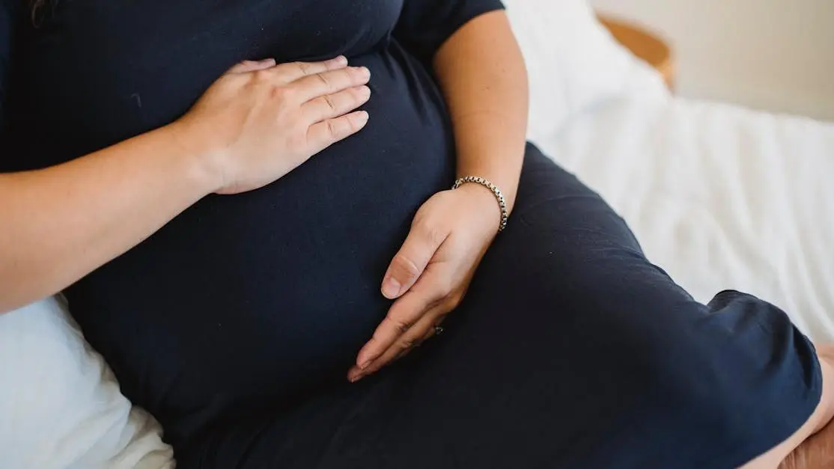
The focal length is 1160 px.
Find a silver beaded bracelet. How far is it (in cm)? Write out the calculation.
Pixel: (495, 192)
Opposite edges: (467, 176), (509, 215)
Apparent size = √((509 − 467)² + (215 − 176)²) = 57 px
True size ≈ 5.3 cm
Distance = focal length × true size / apparent size = 1160 × 5.3 / 57 = 107.9 cm
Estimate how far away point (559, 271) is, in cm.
98.0
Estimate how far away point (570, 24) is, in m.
1.467
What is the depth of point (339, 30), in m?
1.042
